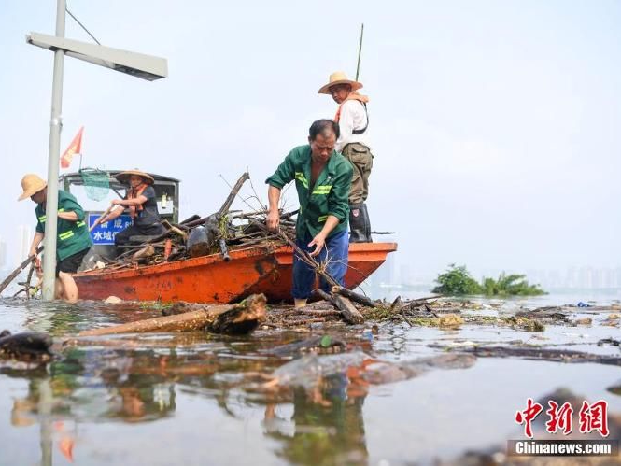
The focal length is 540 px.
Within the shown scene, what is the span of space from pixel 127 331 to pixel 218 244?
410 centimetres

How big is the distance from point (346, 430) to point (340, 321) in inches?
128

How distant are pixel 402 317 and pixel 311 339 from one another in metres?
2.10

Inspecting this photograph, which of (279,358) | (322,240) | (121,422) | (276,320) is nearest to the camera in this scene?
(121,422)

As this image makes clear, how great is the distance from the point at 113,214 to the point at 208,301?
3449 mm

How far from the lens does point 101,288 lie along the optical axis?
8.59 metres

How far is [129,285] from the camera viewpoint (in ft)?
26.8

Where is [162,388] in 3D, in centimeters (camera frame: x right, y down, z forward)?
(-55, 57, 196)

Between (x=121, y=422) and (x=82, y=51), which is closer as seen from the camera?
(x=121, y=422)

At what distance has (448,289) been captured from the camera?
61.3 ft

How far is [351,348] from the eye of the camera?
309 centimetres

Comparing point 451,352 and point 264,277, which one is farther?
point 264,277

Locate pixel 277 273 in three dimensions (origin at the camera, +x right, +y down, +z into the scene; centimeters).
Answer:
(-43, 53, 708)

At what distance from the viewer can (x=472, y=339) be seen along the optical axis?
3.76 metres

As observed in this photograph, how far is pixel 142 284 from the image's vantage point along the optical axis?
797 cm

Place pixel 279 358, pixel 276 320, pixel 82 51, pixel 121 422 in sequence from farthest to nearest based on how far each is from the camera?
pixel 82 51
pixel 276 320
pixel 279 358
pixel 121 422

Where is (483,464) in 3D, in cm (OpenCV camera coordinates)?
(41, 55, 129)

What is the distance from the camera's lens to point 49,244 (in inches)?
277

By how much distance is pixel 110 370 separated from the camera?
89.5 inches

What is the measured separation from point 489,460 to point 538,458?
0.14 m

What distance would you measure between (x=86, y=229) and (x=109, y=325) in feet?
16.4

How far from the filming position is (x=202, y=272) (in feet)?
24.3

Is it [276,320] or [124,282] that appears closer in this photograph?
[276,320]
